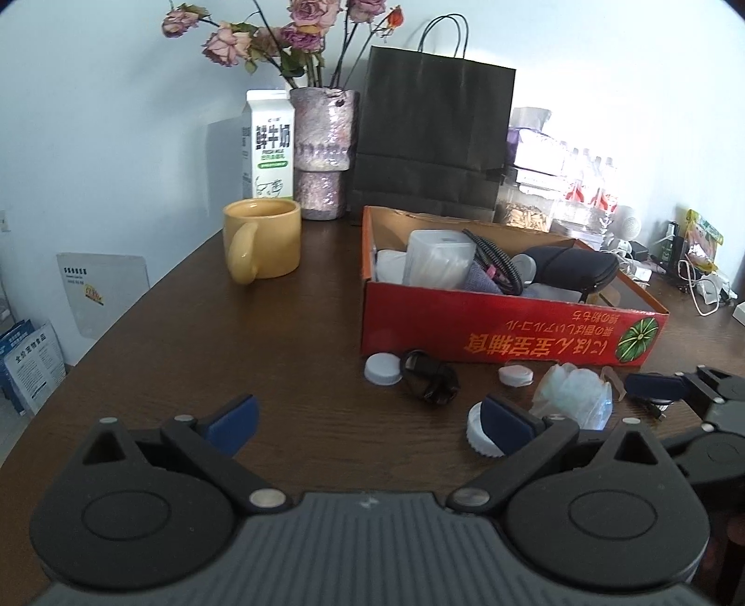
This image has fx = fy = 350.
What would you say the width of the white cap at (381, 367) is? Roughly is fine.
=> 27 mm
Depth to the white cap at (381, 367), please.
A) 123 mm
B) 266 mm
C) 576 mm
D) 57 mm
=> B)
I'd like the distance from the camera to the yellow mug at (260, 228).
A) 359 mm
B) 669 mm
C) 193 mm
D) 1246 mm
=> A)
